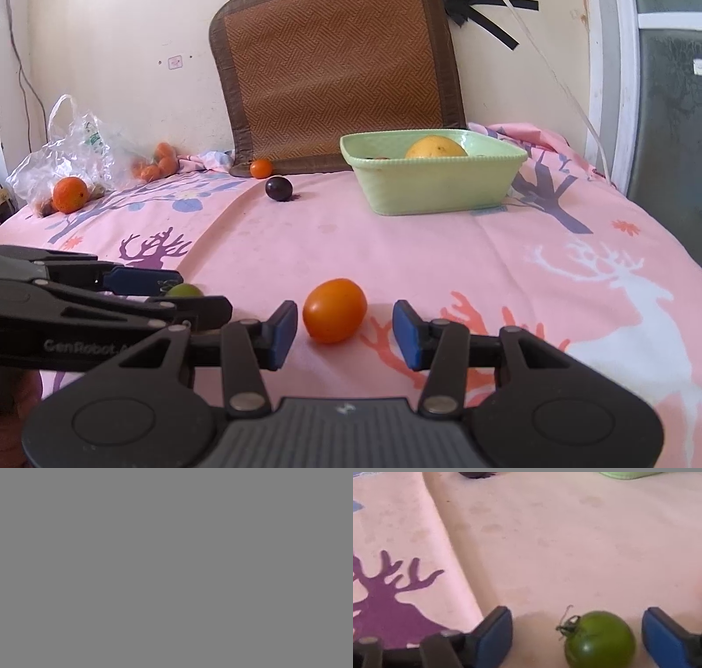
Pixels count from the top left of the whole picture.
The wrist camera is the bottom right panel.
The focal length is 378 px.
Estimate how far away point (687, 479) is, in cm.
31.6
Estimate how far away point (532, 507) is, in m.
0.255
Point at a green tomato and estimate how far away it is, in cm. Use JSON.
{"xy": [599, 647], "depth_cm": 13.4}
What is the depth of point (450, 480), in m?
0.284
